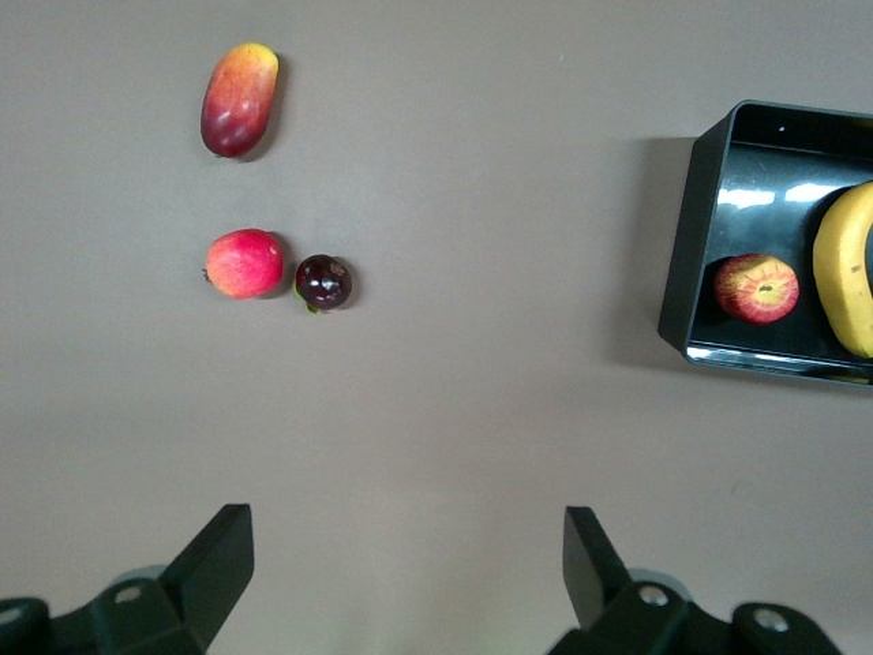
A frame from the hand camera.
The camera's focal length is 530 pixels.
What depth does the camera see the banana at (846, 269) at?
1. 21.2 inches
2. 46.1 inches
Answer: 1. 21.2 inches
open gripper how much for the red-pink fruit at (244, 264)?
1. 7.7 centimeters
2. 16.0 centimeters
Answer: 1. 7.7 centimeters
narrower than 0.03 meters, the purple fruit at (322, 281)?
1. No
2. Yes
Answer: 1. No
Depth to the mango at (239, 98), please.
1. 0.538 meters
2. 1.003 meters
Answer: 1. 0.538 meters
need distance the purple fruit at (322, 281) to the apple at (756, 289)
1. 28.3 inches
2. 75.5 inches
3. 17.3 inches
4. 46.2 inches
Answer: 3. 17.3 inches
